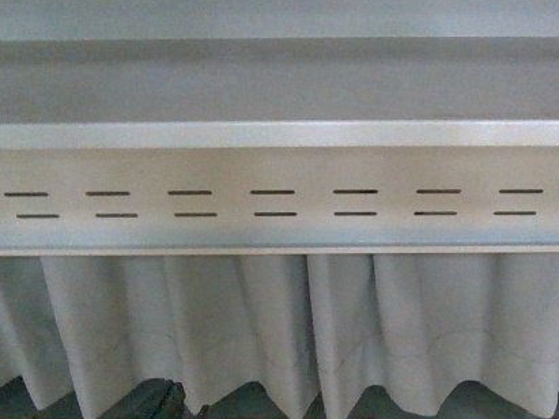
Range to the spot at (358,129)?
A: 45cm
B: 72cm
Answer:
A
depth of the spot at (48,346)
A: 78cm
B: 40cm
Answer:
A
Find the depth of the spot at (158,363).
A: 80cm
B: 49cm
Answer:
A
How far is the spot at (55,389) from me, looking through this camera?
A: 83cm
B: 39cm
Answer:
A
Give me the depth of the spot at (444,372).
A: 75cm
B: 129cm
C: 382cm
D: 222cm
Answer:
A
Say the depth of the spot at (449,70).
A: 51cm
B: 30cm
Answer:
A
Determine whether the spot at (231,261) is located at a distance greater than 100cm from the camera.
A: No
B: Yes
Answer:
A
